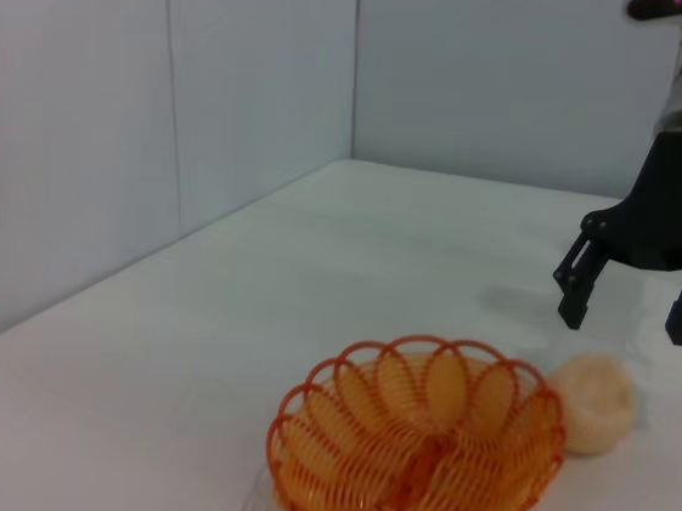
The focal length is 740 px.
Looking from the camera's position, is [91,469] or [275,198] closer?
[91,469]

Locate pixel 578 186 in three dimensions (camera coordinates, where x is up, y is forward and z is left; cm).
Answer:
(8.4, 90.3, -28.8)

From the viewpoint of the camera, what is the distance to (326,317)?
22.19 inches

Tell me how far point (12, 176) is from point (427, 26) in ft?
1.889

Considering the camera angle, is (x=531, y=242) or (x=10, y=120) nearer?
(x=10, y=120)

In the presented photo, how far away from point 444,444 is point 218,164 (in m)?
0.401

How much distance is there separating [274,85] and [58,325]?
36.2 centimetres

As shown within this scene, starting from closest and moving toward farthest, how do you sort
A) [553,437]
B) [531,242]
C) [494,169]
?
[553,437] < [531,242] < [494,169]

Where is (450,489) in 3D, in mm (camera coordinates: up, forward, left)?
(-120, 377, -56)

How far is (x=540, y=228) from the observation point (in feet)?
2.563

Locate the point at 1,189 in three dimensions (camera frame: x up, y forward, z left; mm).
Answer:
(42, 484, 218)

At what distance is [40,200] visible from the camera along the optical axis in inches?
20.35

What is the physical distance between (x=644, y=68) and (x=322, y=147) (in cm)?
37.7

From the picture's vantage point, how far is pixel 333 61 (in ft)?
2.933

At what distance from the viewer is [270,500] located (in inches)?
14.81

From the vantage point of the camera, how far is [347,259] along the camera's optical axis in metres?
0.672

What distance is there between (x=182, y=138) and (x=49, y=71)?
164 mm

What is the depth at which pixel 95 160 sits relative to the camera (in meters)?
0.557

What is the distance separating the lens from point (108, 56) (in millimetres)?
547

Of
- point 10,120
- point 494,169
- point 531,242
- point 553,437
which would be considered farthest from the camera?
point 494,169

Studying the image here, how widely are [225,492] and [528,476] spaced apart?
0.502 feet

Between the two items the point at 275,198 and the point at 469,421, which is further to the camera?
the point at 275,198

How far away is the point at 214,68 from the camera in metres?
0.671
